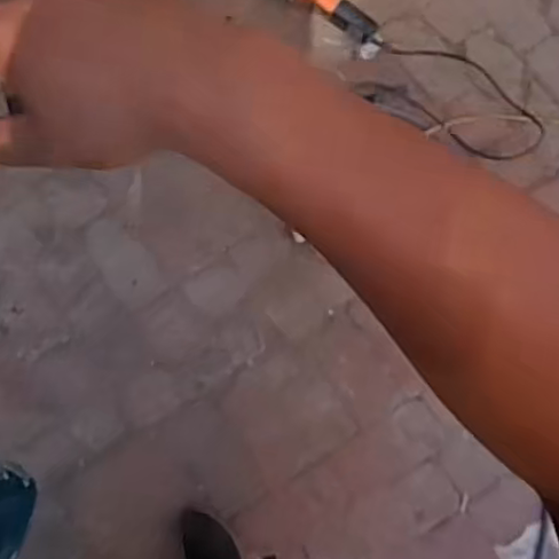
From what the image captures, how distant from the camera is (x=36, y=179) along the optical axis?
4.977 feet

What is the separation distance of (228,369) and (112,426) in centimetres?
27.2

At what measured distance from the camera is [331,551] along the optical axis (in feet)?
4.89

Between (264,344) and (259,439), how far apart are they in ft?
0.65

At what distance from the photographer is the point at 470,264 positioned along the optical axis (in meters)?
0.28

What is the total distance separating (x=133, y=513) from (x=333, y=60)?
1.12 meters

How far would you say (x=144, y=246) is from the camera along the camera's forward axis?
1566 millimetres

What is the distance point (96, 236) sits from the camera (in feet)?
5.07

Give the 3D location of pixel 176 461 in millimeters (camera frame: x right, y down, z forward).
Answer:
(-219, 379, 1490)

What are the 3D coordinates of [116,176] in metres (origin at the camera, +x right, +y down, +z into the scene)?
(-0.365, -0.226, 1.559)

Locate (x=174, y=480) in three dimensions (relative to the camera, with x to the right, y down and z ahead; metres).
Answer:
(-0.222, 0.417, 1.482)

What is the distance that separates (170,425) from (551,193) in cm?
98.1

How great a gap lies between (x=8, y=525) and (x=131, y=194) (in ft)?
3.58

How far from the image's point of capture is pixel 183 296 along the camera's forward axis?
155.9cm

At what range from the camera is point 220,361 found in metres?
1.54

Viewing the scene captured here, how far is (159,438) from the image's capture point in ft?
4.89

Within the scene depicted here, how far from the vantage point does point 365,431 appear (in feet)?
5.09

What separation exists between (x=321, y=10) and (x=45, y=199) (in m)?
0.77
